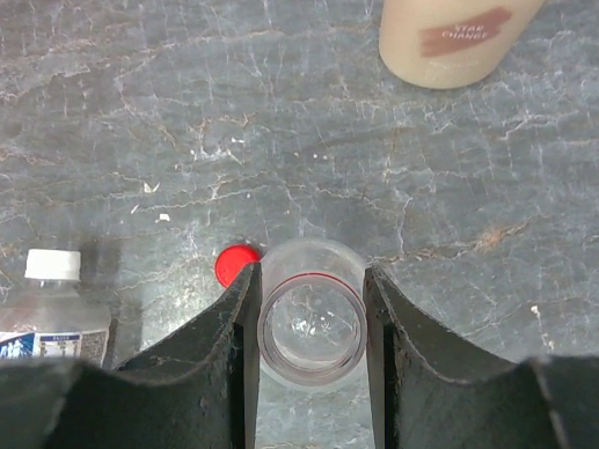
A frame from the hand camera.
Measured from the camera, the surface at (424,21) is 0.240 m away.
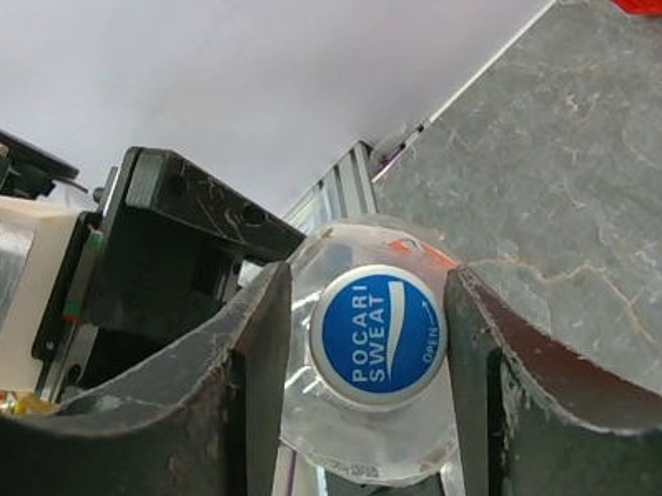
Measured from the camera, the surface at (133,29) is 0.665 m away.
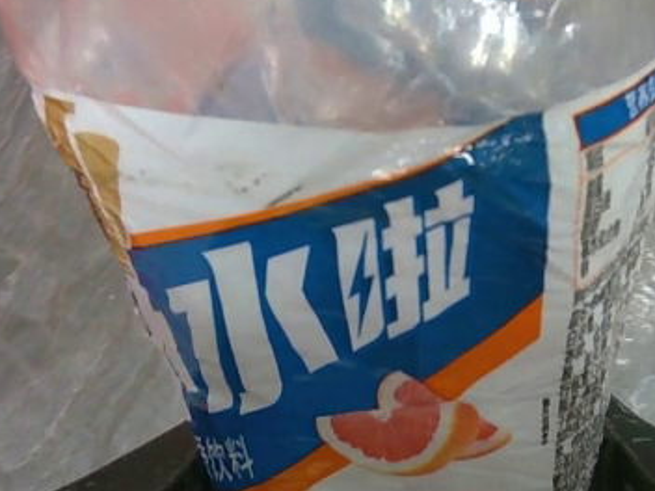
Measured from the camera, the surface at (86,144) is 0.070 m away.
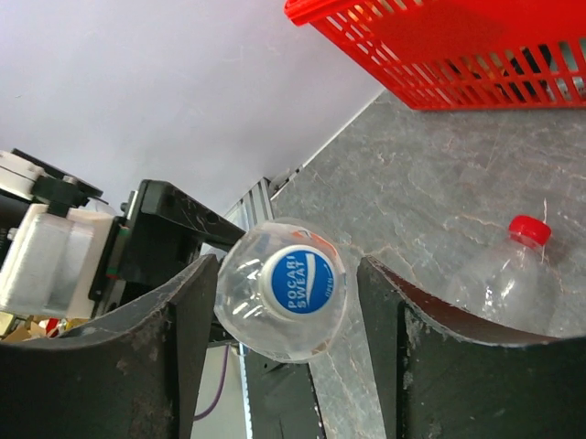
Measured from the camera, the surface at (476,207) is 0.399 m away.
